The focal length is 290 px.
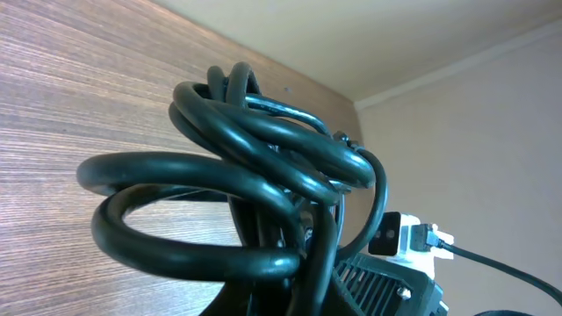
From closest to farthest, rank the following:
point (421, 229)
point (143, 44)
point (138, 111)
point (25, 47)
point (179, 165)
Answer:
point (179, 165) < point (421, 229) < point (25, 47) < point (138, 111) < point (143, 44)

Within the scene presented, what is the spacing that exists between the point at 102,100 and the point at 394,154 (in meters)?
0.74

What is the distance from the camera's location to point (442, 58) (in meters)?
0.74

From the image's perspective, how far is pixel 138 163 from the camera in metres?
0.06

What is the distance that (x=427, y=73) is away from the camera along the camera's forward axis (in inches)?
31.44

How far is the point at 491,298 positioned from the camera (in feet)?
2.17

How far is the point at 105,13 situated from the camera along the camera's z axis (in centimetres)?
37.1

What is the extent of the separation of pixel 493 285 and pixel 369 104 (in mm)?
573

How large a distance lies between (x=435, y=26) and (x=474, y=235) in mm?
501

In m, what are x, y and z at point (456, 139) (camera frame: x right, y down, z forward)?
(0.457, -0.052, 0.740)

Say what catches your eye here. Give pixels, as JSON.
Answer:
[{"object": "cables", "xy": [262, 193]}]

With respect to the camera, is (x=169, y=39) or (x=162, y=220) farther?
(x=169, y=39)

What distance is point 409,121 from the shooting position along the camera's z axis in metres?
0.82

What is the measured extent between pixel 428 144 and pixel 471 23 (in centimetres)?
30.5

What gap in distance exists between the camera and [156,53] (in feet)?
1.36

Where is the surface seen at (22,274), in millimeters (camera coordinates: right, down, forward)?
(-230, 103, 251)

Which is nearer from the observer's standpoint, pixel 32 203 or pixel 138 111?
pixel 32 203

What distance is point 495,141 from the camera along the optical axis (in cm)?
68.7
